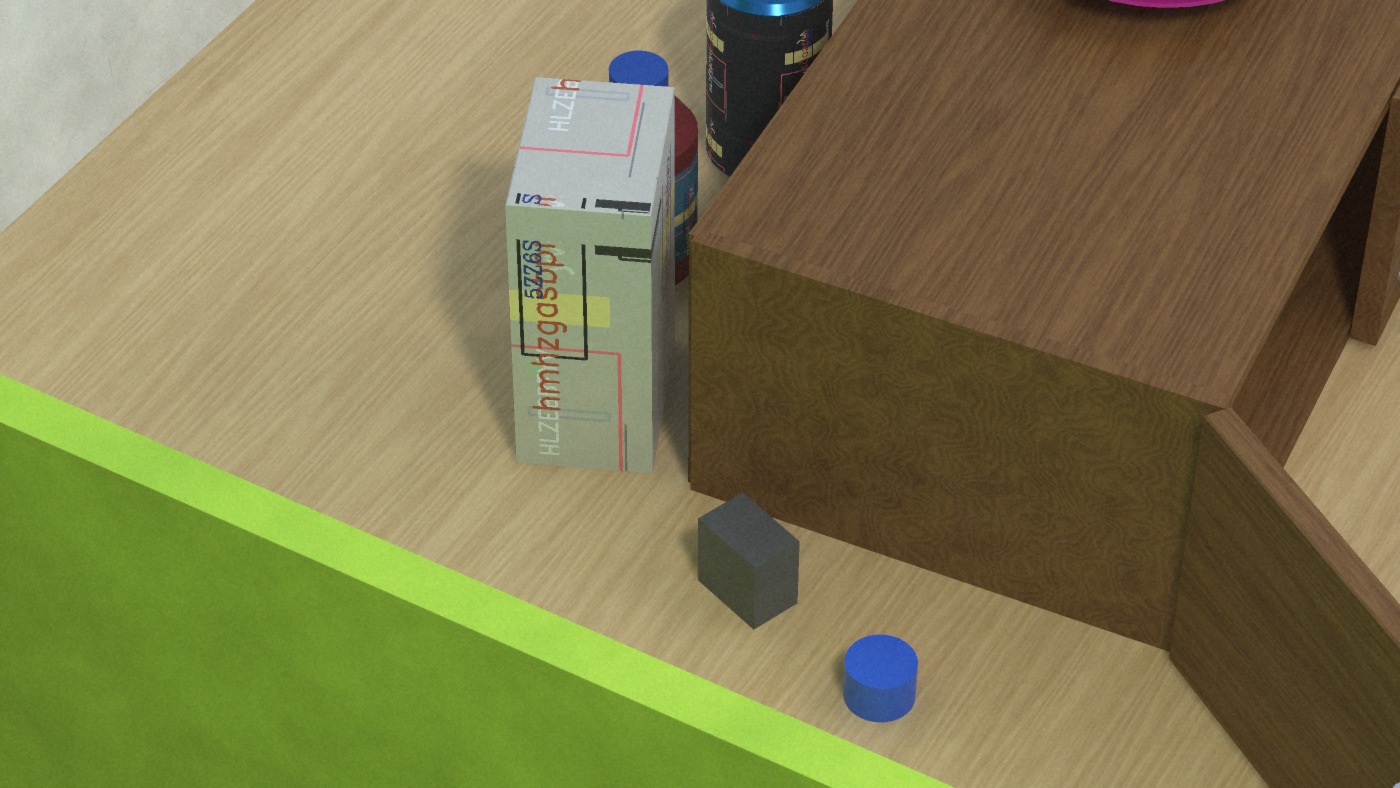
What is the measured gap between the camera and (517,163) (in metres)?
1.677

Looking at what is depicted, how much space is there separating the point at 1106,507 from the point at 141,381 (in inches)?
19.81

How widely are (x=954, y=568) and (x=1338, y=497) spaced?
0.655 ft

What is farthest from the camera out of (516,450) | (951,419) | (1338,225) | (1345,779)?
(1338,225)

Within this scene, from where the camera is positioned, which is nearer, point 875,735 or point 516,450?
point 875,735

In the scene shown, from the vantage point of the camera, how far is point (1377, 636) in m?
1.483

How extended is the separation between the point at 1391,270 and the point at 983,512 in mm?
275

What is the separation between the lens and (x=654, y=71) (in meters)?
1.798

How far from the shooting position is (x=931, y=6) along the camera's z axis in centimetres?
177.7

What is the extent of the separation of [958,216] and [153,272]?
458 mm

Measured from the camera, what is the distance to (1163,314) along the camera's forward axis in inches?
63.51

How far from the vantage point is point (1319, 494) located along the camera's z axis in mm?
1759

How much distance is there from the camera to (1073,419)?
5.293ft

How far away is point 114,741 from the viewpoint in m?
1.384

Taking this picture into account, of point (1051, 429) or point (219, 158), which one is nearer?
point (1051, 429)

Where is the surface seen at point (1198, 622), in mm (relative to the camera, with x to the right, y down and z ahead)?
(227, 104, 1635)

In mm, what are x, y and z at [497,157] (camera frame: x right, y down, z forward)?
(-110, -128, 1943)
